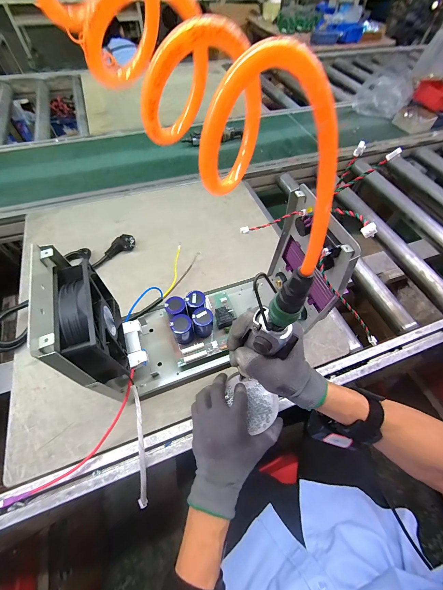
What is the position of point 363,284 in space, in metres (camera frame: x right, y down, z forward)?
(0.352, -0.026, 0.587)

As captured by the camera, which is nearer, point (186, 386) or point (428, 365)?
point (186, 386)

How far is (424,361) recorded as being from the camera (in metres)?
0.85

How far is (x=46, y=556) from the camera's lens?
0.58m

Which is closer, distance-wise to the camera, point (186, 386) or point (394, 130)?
point (186, 386)

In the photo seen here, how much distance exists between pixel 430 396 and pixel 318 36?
215.1 cm

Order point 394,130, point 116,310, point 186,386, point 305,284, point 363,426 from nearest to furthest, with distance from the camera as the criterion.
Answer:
point 305,284, point 363,426, point 116,310, point 186,386, point 394,130

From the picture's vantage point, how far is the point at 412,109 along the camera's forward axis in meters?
0.99

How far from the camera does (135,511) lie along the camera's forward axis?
2.940 ft

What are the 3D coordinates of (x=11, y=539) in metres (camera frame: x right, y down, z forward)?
(-0.456, 0.531, 0.515)

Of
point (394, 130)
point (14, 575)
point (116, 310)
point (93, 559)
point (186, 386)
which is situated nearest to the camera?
point (116, 310)

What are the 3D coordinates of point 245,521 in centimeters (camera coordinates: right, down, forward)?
(4.5, 42.7, 44.6)

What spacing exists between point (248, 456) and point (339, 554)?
21.7 cm

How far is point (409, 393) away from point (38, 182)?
1512 mm

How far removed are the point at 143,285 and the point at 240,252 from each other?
0.24 metres

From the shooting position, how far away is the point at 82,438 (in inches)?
14.61

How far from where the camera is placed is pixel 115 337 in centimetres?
31.3

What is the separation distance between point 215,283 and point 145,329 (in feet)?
0.59

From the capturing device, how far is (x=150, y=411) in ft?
1.27

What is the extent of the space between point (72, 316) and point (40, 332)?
0.04 m

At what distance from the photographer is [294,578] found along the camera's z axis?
0.35 metres

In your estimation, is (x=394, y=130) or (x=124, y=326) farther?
(x=394, y=130)

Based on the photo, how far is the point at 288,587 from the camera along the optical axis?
344 mm
